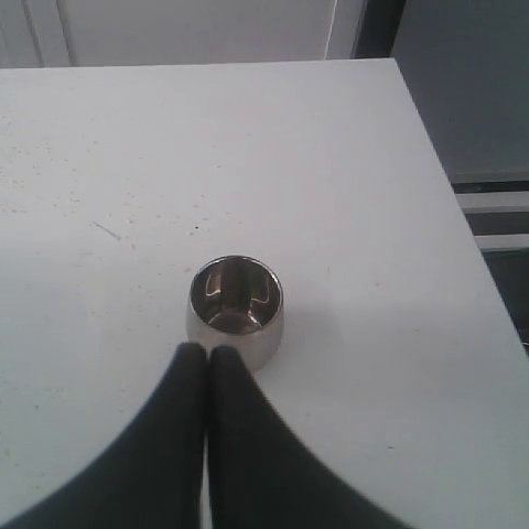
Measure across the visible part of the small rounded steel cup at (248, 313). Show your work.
Real span: about 7.4 cm
Edge pixels: (190, 286), (282, 329)
Span in the image = sqrt((282 - 190)^2 + (329 - 286)^2) = 102 px
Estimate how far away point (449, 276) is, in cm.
47.9
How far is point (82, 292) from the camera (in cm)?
47.6
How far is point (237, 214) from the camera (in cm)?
53.1
